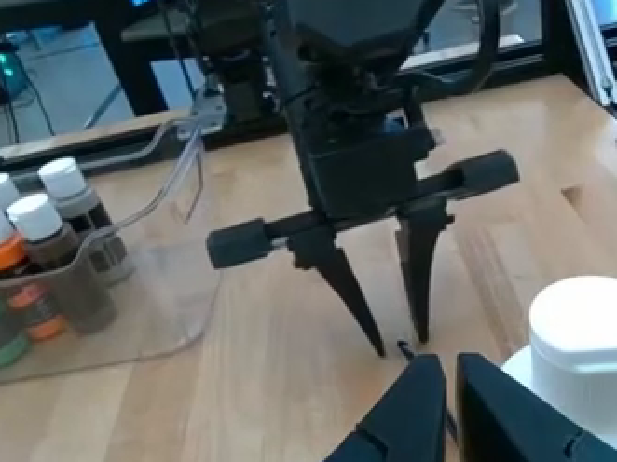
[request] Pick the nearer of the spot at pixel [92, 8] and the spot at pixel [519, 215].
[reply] The spot at pixel [519, 215].
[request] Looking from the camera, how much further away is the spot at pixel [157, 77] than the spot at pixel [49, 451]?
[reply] About 80.1 cm.
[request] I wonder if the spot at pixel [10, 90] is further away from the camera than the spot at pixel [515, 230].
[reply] Yep.
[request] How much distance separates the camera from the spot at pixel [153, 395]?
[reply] About 38.7 cm.
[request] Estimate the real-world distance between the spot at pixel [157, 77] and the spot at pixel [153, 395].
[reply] About 88.8 cm.
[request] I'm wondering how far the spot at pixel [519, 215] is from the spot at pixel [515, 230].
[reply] About 2.1 cm.
